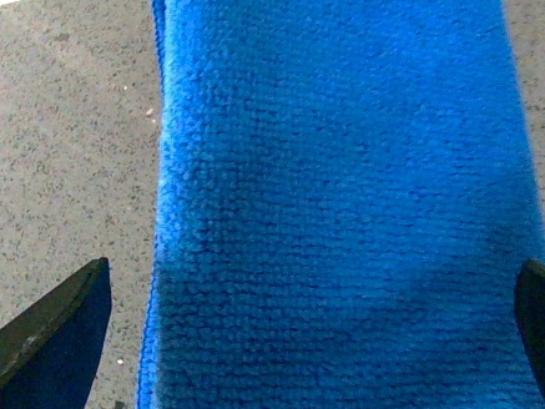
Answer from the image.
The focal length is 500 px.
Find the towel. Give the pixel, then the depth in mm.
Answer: (x=337, y=181), 110 millimeters
